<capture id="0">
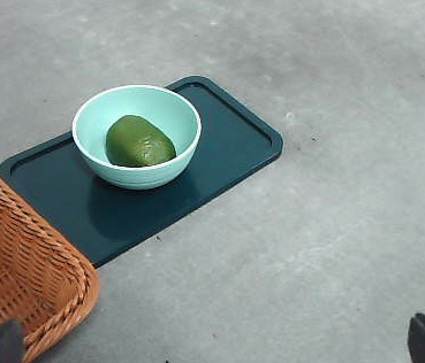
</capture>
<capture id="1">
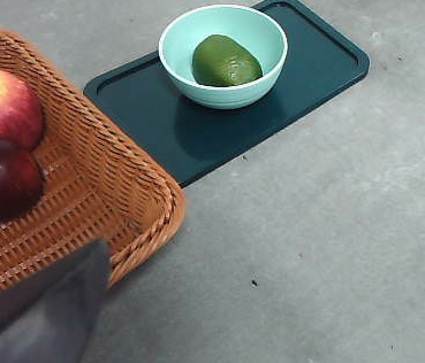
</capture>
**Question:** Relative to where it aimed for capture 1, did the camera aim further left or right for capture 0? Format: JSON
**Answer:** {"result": "right"}

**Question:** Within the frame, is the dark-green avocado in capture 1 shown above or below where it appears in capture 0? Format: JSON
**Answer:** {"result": "above"}

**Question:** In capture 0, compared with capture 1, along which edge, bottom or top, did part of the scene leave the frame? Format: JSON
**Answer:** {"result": "bottom"}

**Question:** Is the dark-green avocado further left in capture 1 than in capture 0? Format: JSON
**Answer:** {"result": "no"}

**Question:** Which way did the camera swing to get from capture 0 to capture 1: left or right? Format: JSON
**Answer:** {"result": "left"}

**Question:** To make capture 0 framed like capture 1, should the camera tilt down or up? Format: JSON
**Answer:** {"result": "down"}

